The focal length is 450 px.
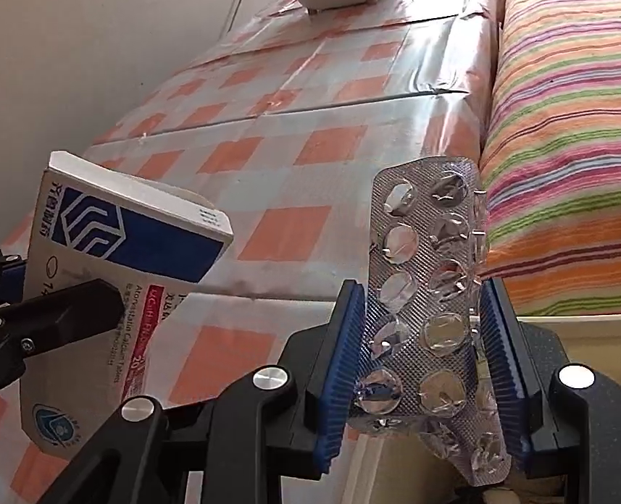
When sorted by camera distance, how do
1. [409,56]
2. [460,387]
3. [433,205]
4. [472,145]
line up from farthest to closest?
[409,56], [472,145], [433,205], [460,387]

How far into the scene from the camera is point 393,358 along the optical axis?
0.11 metres

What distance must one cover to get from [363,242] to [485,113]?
0.22 meters

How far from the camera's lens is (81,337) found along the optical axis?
14.1 cm

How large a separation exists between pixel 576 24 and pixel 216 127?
446 millimetres

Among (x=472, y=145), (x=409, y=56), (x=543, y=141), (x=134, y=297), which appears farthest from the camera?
(x=409, y=56)

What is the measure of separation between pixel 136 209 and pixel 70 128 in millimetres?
804

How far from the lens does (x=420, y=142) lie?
1.111ft

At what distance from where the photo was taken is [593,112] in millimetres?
278

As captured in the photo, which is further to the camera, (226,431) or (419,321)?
(419,321)

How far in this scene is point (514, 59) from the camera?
0.42 m

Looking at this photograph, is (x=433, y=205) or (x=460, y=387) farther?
(x=433, y=205)

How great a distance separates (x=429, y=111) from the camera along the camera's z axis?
37.0cm

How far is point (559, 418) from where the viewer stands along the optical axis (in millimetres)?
67

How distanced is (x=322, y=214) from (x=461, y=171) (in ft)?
0.63

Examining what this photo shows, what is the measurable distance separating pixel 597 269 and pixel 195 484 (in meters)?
0.24

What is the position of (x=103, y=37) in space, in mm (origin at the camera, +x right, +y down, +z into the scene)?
(-475, -428, 813)

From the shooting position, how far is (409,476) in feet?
0.66

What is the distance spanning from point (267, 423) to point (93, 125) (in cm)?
92.6

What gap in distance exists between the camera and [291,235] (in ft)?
1.02

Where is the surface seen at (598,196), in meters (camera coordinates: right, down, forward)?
(0.171, -0.030, 0.225)

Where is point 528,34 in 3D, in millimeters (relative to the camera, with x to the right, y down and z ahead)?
(256, -262, 444)

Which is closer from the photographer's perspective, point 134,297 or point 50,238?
point 50,238
